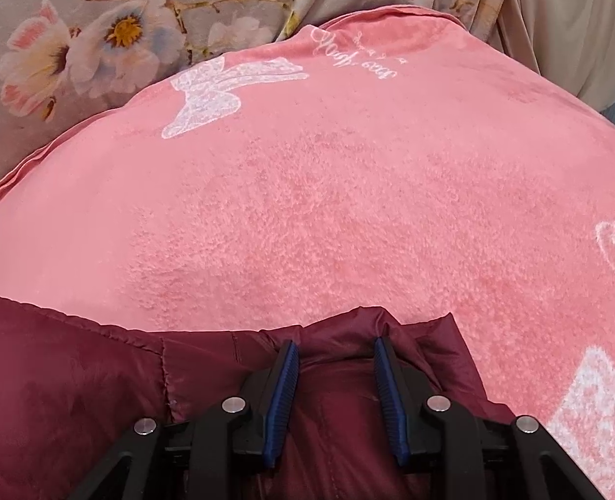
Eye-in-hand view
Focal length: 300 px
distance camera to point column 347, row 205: 19.0 centimeters
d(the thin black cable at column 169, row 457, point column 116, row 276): Can't see any thin black cable
